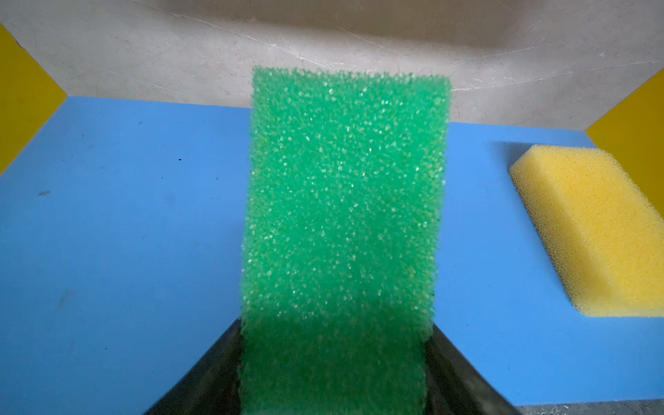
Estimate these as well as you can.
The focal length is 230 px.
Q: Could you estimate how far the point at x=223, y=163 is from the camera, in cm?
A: roughly 18 centimeters
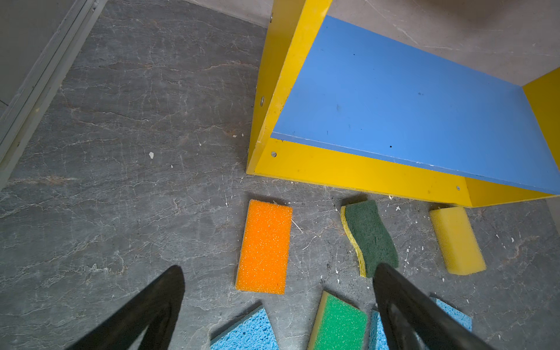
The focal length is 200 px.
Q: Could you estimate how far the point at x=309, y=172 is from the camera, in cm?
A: roughly 35 centimeters
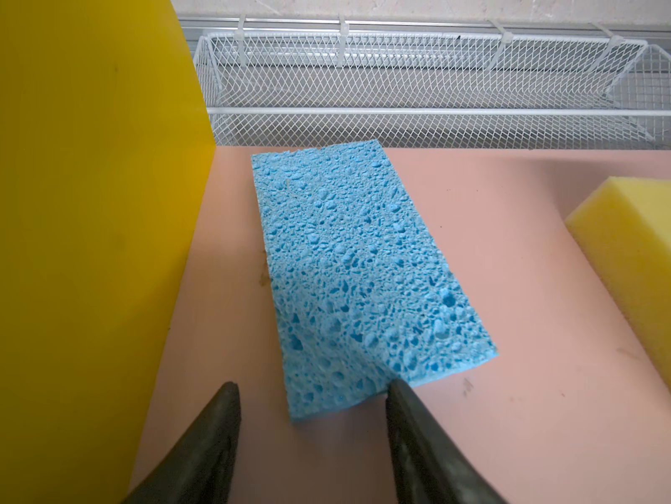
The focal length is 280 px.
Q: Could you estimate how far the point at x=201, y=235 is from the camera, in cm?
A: roughly 13 centimeters
